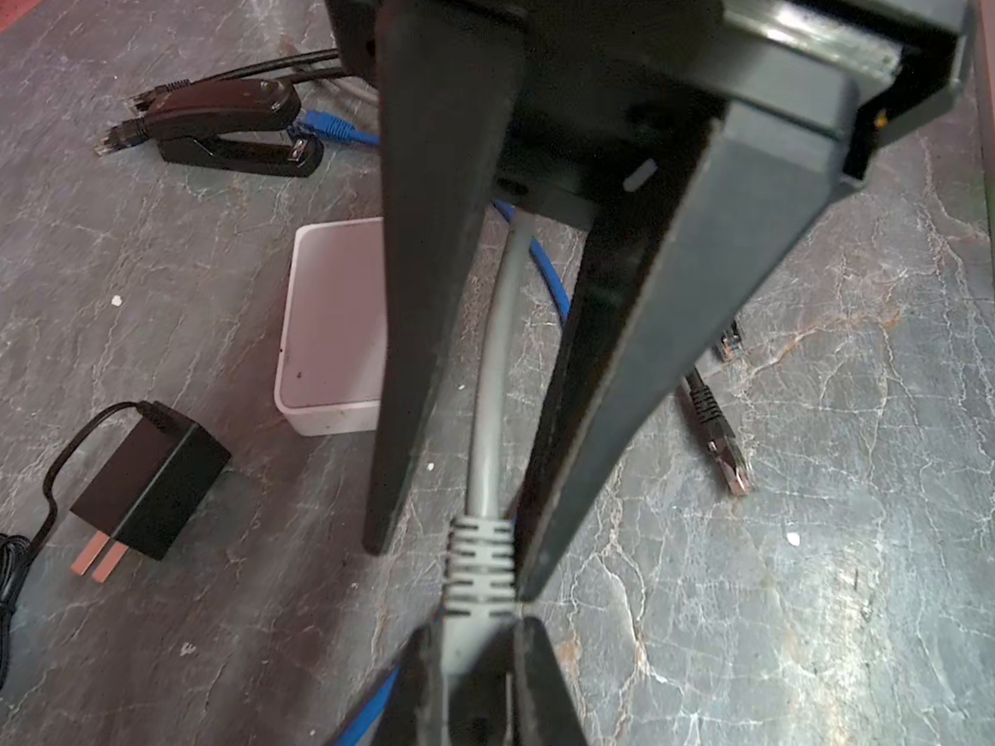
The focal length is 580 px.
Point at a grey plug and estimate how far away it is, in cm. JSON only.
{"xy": [478, 568], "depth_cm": 9.7}
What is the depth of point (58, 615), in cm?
23.5
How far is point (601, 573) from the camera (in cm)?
22.6
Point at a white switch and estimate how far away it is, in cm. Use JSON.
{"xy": [329, 323], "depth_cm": 27.1}
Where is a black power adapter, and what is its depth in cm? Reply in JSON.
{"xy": [147, 486], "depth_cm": 22.4}
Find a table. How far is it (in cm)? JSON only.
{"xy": [771, 617], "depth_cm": 21.3}
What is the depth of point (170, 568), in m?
0.241
